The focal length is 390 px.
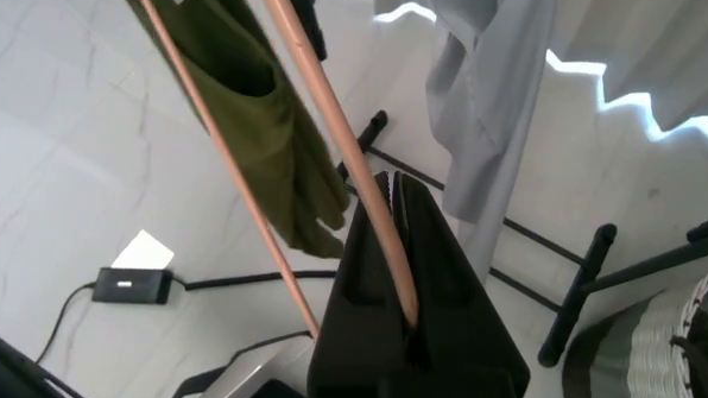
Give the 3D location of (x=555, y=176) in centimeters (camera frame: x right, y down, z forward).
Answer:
(58.3, -6.5, 109.6)

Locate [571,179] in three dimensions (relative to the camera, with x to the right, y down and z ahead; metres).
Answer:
(0.627, -0.055, 1.087)

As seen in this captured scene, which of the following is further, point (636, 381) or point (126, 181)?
point (126, 181)

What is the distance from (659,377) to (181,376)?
1.03m

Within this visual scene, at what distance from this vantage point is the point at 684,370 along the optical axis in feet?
1.61

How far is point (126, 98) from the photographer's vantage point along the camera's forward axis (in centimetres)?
141.4

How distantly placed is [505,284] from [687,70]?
0.75 meters

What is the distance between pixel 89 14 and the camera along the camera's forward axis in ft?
5.29

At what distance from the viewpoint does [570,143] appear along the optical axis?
1.13m

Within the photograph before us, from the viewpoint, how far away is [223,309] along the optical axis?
42.16 inches

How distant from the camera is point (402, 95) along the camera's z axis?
1267 mm

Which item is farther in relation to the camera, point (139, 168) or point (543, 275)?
point (139, 168)

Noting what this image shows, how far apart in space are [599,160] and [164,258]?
51.75 inches

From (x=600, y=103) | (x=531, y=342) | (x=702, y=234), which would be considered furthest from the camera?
(x=600, y=103)

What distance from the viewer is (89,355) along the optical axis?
1.06m

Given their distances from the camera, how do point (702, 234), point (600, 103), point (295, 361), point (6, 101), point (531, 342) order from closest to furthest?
point (702, 234) → point (295, 361) → point (531, 342) → point (600, 103) → point (6, 101)

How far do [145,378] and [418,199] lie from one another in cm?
117.6

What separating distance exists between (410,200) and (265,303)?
40.48 inches

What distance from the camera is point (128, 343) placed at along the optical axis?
1.06m

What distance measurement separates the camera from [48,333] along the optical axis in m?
1.10

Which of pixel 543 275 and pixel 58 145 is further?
pixel 58 145

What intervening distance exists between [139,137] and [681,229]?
168.2cm

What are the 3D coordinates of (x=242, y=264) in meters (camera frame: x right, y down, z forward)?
(-0.321, 0.189, 1.116)
